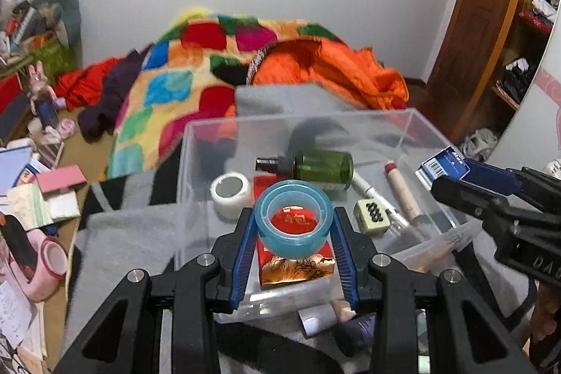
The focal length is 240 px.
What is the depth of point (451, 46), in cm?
176.6
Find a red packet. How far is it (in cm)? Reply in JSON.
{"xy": [295, 271], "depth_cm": 15.6}
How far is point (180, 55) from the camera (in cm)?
59.9
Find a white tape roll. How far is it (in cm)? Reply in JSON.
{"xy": [231, 195], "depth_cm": 21.6}
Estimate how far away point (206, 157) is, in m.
0.23
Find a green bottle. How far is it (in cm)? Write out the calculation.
Position in the image: (318, 166)
Edges: (255, 162), (353, 171)
Size in pixels = sqrt((353 - 255)**2 + (171 - 162)**2) = 98 px
Actual size ~ 9.6 cm
Distance from the camera = focal length * actual size / size in pixels = 240 * 9.6 / 98 = 23.5 cm
